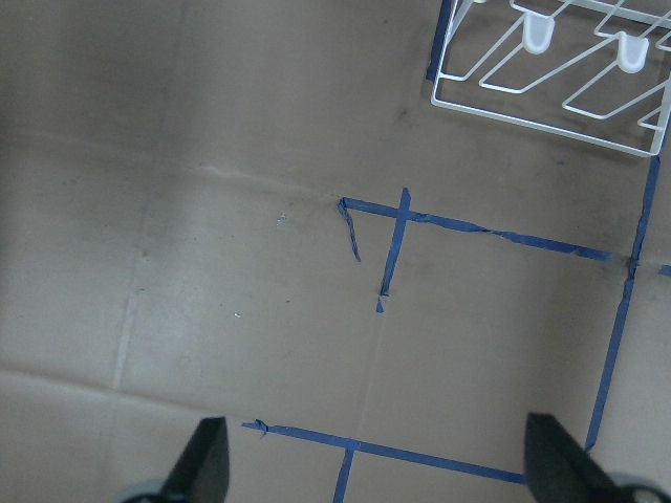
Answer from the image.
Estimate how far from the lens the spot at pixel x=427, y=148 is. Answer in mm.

Around 485 mm.

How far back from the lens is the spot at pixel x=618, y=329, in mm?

Around 492 mm.

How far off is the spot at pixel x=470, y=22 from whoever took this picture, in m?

Around 0.479 m.

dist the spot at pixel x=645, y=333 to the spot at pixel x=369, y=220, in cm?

Around 30.2 cm.

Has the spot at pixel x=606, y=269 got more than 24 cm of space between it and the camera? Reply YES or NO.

YES.

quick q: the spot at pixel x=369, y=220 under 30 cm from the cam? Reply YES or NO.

NO.

